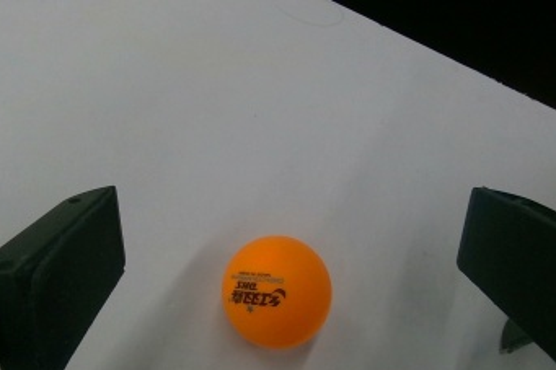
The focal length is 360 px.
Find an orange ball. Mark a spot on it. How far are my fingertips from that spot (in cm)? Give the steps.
Where the fingertips would meet: pixel (284, 202), depth ~ 11.2 cm
Orange ball: pixel (274, 284), depth ~ 11.3 cm
Ahead = object depth - fingertip depth = 11.3 - 11.2 = 0.1 cm
Right of the fingertips ~ -0.3 cm
Down from the fingertips ~ 2.6 cm
Distance = sqrt(ahead**2 + right**2 + down**2) = sqrt(0.1**2 + (-0.3)**2 + 2.6**2) = 2.6 cm
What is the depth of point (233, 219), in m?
0.166
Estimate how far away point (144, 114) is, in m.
0.188
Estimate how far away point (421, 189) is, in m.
0.196
